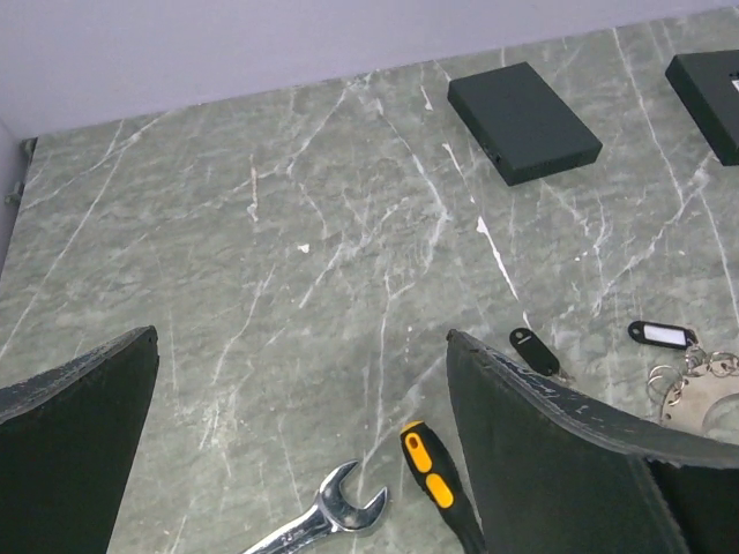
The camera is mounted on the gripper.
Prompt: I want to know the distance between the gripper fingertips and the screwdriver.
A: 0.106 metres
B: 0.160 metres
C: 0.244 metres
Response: C: 0.244 metres

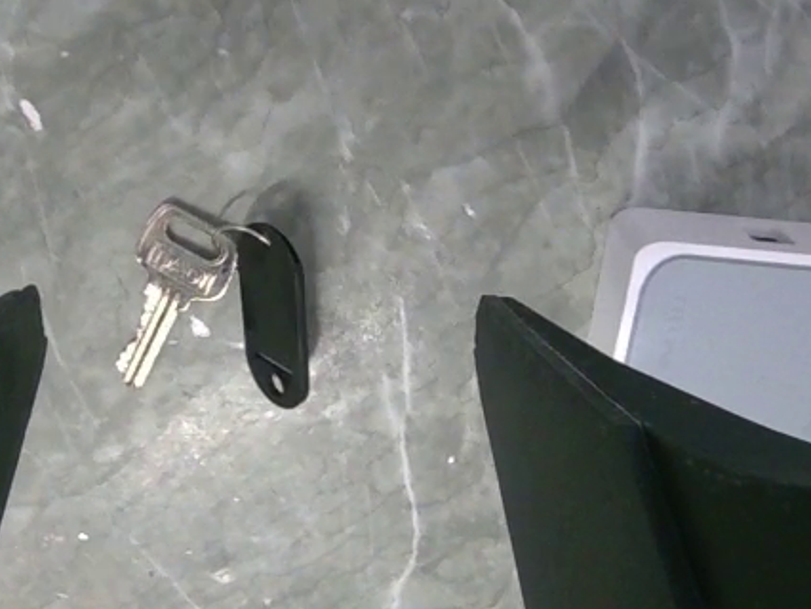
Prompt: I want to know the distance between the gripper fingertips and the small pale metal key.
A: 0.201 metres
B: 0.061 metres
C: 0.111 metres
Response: B: 0.061 metres

